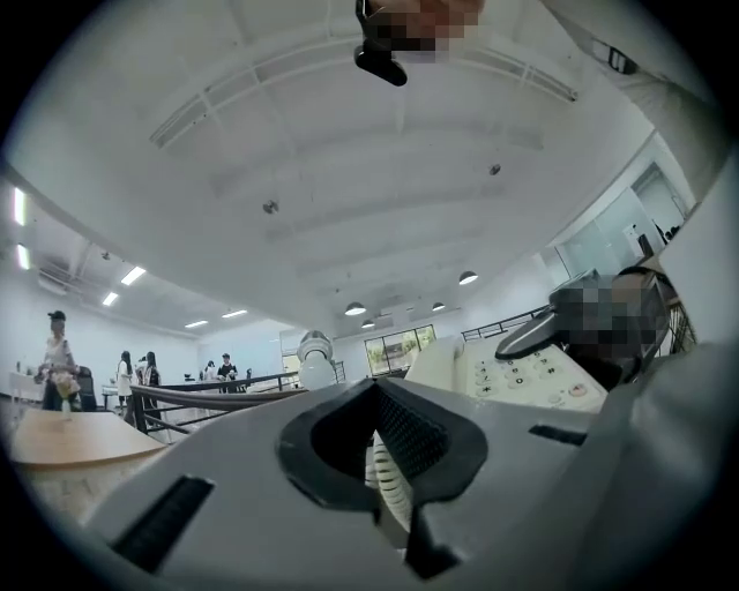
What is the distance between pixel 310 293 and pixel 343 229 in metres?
2.52

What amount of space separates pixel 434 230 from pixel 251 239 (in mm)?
4123

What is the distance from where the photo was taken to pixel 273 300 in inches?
140.32

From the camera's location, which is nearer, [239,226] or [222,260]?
[222,260]

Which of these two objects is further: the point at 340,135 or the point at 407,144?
the point at 407,144

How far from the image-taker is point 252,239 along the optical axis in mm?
2906

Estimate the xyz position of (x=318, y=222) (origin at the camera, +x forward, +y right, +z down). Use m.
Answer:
(3.252, -1.035, -1.423)

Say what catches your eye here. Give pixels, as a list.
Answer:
- keypad (525, 373)
- white coiled cord (387, 478)

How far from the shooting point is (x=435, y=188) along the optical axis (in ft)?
9.86

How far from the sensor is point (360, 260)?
457.2 centimetres

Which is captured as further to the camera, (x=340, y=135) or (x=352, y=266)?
(x=352, y=266)

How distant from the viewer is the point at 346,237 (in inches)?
149.26

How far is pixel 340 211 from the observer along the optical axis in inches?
124.05

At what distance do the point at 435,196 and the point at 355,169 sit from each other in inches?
70.40

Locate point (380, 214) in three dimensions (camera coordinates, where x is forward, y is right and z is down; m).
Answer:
(3.399, 0.214, -1.638)

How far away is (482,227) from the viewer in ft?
13.76

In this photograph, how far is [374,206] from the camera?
3188 mm

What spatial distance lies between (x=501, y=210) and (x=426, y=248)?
227.1 centimetres
